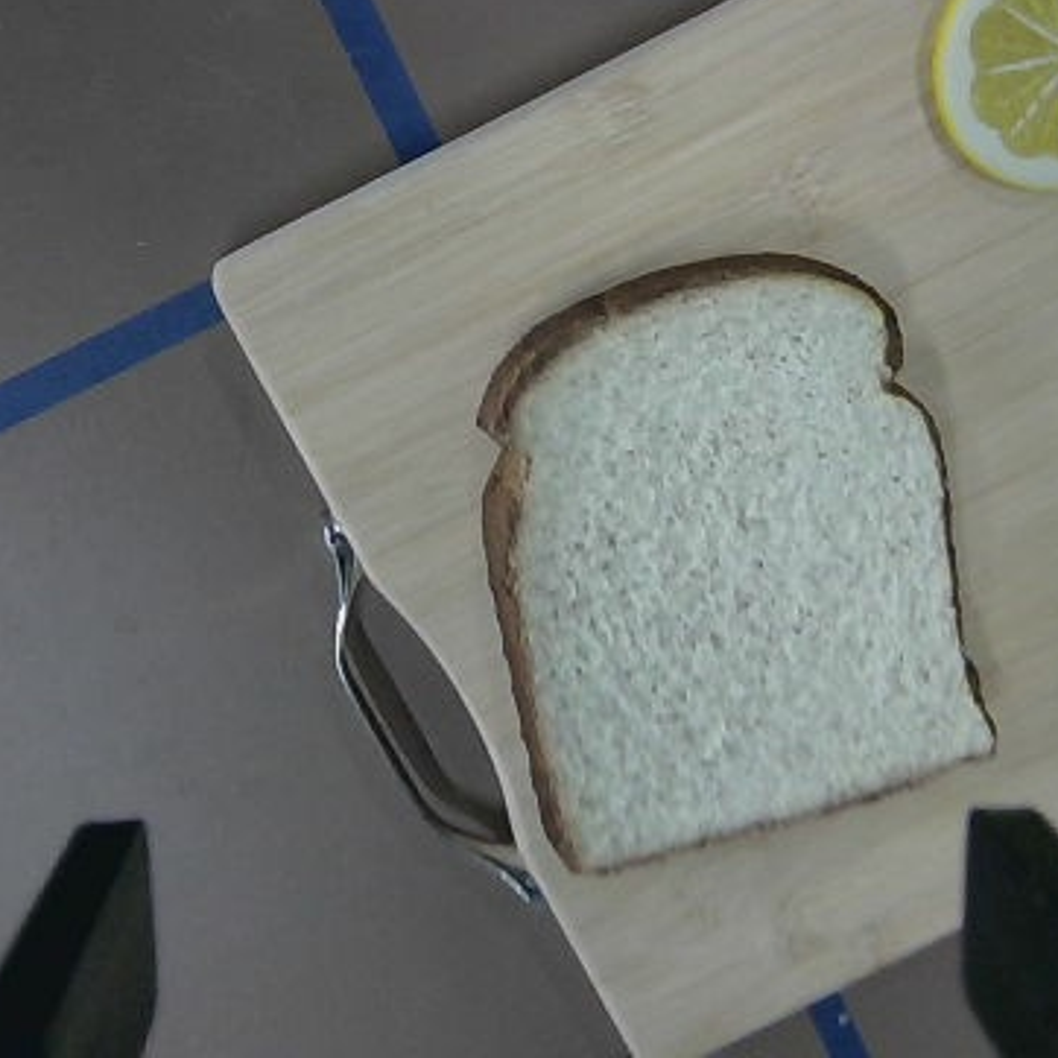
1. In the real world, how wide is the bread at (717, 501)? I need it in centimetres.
Approximately 10.4 centimetres.
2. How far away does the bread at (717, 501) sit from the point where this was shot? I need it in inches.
Approximately 12.1 inches.
